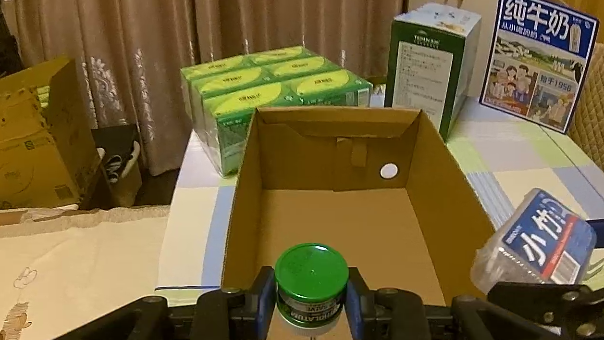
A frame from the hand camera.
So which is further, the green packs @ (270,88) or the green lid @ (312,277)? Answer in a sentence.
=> Ranking the green packs @ (270,88) and the green lid @ (312,277) by depth, the farther comes out as the green packs.
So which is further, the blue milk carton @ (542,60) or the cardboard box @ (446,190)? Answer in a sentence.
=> Ranking the blue milk carton @ (542,60) and the cardboard box @ (446,190) by depth, the farther comes out as the blue milk carton.
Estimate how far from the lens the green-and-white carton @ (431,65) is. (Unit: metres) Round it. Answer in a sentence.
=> In this image, the depth of the green-and-white carton @ (431,65) is roughly 0.53m.
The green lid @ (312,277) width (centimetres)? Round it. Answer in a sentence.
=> The green lid @ (312,277) is approximately 3cm in width.
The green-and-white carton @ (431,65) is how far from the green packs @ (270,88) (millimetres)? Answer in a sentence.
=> A straight line from the green packs @ (270,88) to the green-and-white carton @ (431,65) would be 262mm long.
